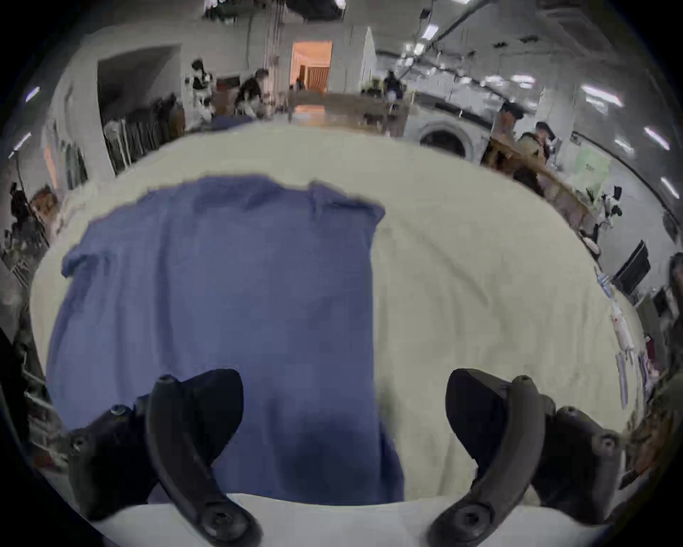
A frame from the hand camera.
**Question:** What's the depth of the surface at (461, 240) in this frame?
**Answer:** 25.2 cm

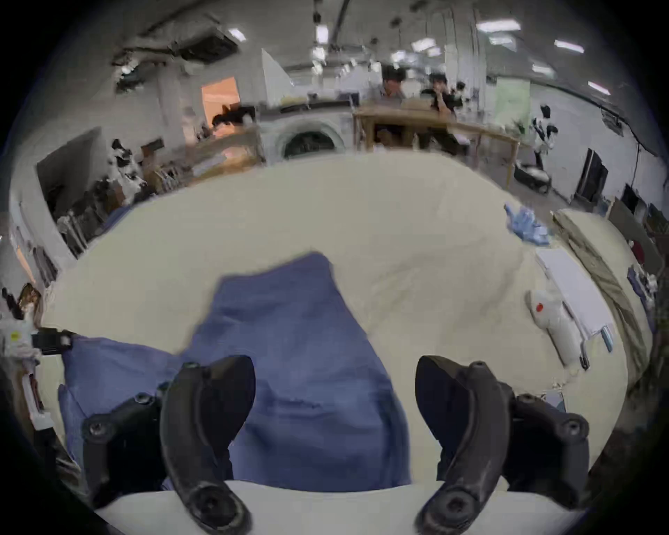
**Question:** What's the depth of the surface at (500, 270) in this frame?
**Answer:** 24.3 cm

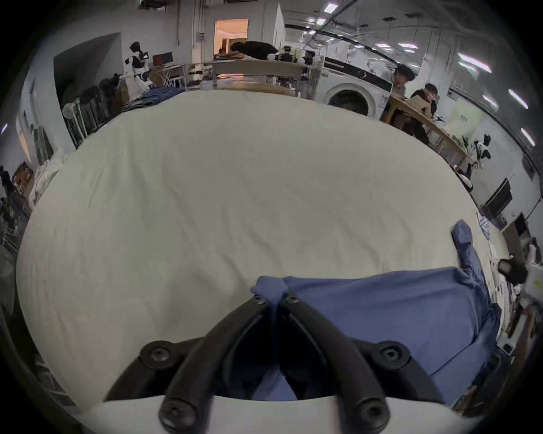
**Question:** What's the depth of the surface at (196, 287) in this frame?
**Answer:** 13.5 cm

